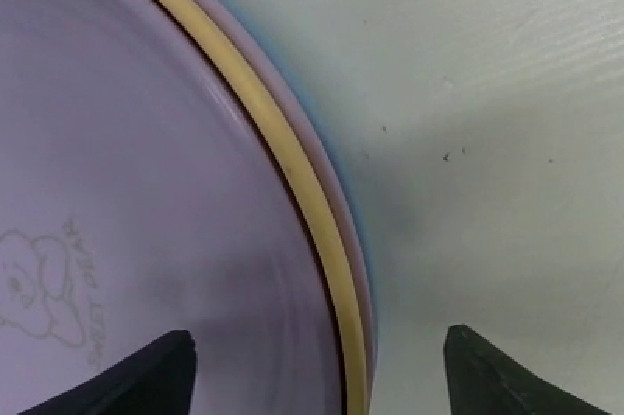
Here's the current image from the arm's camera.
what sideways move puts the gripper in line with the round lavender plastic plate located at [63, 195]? I'd say 0.068 m left.
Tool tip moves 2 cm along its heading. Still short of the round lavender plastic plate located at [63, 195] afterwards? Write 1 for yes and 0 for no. 1
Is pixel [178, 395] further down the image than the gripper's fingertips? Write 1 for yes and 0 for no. 1.
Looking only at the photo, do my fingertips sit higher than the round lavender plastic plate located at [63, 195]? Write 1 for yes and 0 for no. 0.
